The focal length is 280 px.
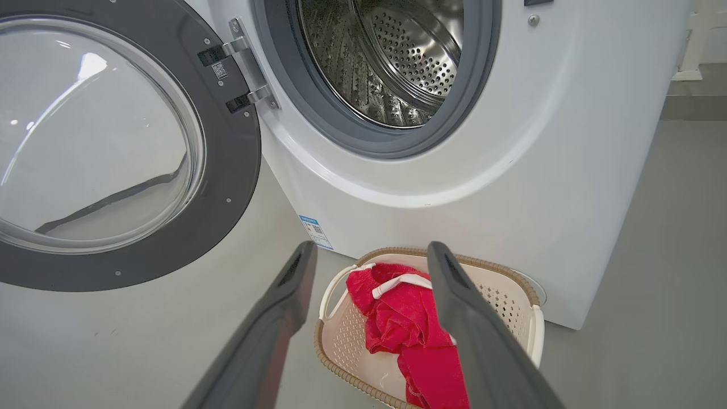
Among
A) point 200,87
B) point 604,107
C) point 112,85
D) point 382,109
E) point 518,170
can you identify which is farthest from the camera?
point 382,109

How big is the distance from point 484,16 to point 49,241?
1.983 feet

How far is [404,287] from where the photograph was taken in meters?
0.431

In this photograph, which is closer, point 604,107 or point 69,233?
point 604,107

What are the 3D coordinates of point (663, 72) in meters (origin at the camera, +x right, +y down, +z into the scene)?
(0.219, -0.094, 0.190)

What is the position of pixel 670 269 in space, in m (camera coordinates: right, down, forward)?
(0.521, 0.115, 0.444)

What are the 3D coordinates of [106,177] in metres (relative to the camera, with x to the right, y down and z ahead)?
(-0.367, -0.035, 0.388)

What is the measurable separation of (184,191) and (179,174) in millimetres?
29

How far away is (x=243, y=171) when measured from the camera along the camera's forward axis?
1.634ft

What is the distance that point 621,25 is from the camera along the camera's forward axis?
0.614ft

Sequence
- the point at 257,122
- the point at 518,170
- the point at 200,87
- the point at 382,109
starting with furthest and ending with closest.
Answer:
the point at 382,109, the point at 257,122, the point at 200,87, the point at 518,170

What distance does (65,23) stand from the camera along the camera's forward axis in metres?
0.314

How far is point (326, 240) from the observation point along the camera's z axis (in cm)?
69.2

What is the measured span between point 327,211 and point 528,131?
41.4cm

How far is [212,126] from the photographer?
0.440m

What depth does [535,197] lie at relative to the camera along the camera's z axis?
1.022 ft

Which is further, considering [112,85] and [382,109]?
[382,109]

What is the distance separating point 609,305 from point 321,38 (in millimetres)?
669

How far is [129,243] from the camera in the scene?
430 millimetres

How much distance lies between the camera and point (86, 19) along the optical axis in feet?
1.059

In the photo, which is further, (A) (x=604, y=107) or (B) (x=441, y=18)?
(B) (x=441, y=18)

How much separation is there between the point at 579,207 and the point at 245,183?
495mm

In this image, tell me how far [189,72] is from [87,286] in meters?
0.365
